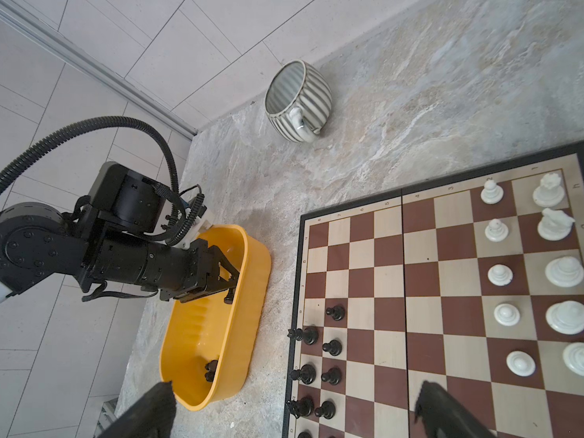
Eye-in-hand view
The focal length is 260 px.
If the board at x=398, y=255 had to go to where the yellow plastic tray at x=212, y=329 is, what would the move be in the camera's left/right, up/down and forward/back directions? Report lengths in inches.
Left by 10.0 inches, down by 5.0 inches, forward by 7.6 inches.
Seen from the camera, does the black pawn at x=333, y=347 appear closer or farther than the yellow plastic tray at x=212, y=329?
Closer.
In this wrist camera shot, should the black pawn be moved to the right or to the left to line up with the gripper?
Left.
Picture-wise, does getting the black pawn to the board at x=398, y=255 require moving it down or up?
Up.
